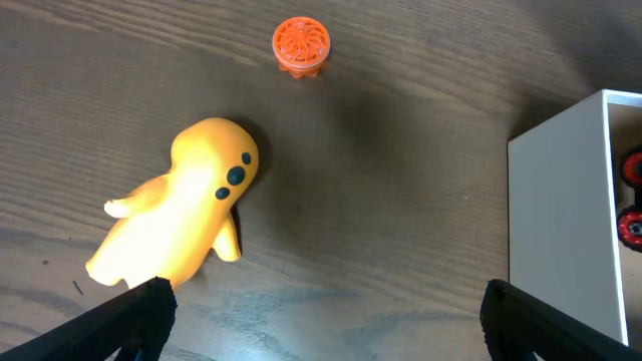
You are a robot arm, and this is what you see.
> Does dragging the yellow figure toy rightward take it away from the middle of the image?
No
> With y measured downward from the top of the image, whose center has the lower y number, the yellow figure toy or the small round orange ridged cap at (x=302, y=36)?
The small round orange ridged cap
> Working left-to-right across the frame, which of the yellow figure toy and the small round orange ridged cap at (x=302, y=36) gets handled last, the small round orange ridged cap at (x=302, y=36) or the yellow figure toy?
The small round orange ridged cap
